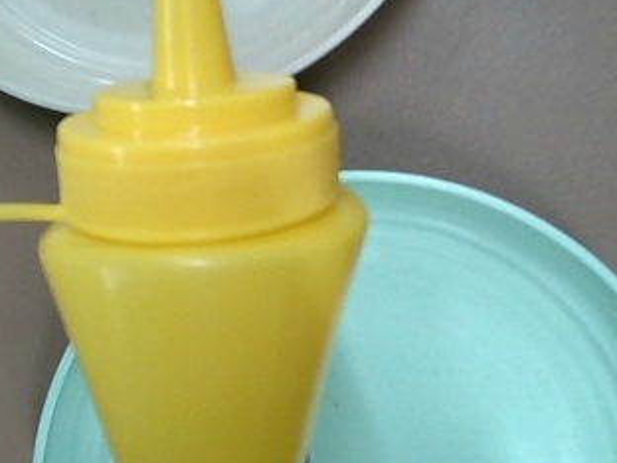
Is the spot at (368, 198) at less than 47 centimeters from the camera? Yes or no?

Yes

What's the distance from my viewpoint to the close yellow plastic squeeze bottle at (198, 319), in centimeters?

Approximately 8.2 centimeters.

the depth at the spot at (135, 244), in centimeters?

Estimated at 8.3 centimeters.

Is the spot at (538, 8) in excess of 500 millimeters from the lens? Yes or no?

No

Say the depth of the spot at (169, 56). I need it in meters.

Roughly 0.084 meters.

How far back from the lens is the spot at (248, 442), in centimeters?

The spot at (248, 442) sits about 9.0 centimeters away.

